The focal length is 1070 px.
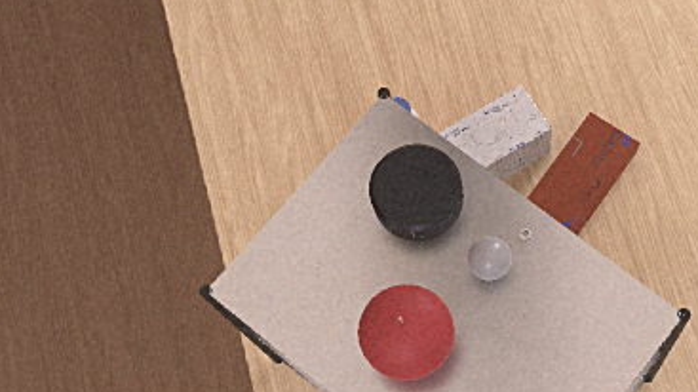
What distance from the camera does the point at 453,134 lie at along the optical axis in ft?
4.159

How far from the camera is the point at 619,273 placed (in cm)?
94.9

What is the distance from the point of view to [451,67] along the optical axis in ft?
4.530

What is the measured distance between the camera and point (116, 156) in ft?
7.618

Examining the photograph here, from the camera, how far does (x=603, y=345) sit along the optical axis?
3.043 feet

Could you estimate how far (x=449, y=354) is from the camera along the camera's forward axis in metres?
0.947

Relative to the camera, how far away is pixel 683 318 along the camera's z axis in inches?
36.39

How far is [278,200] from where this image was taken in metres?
1.352

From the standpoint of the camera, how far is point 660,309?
36.64 inches
